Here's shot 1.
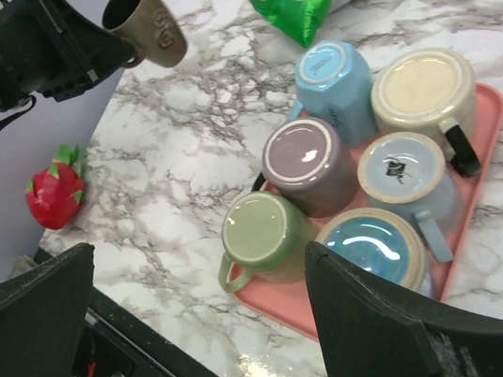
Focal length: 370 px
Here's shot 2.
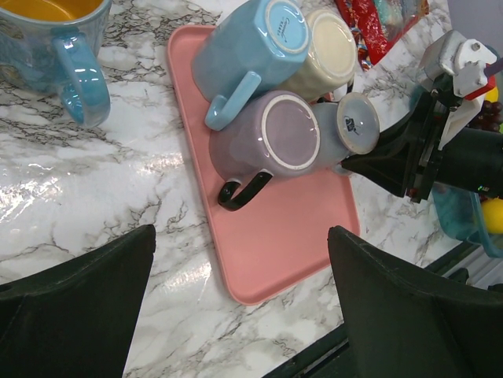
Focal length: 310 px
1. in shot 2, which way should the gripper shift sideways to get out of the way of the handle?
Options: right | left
right
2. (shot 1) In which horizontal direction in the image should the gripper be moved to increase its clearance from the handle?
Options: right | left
left
